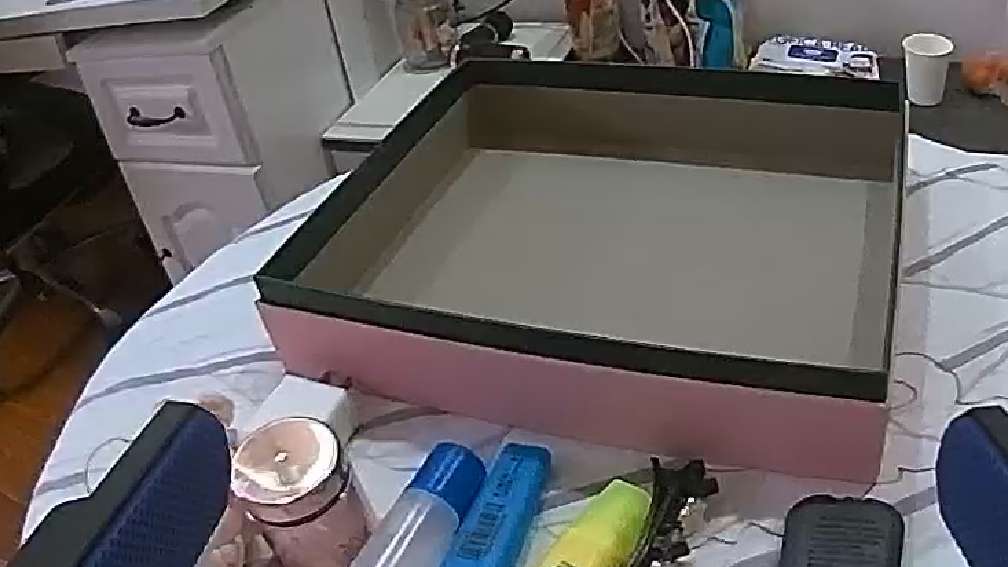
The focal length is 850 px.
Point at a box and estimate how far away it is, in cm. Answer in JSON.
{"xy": [596, 252], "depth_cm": 45.0}
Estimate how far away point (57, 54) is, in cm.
108.6
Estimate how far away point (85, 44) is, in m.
1.059
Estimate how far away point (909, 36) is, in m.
1.251
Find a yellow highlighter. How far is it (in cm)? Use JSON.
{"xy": [596, 544], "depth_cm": 28.5}
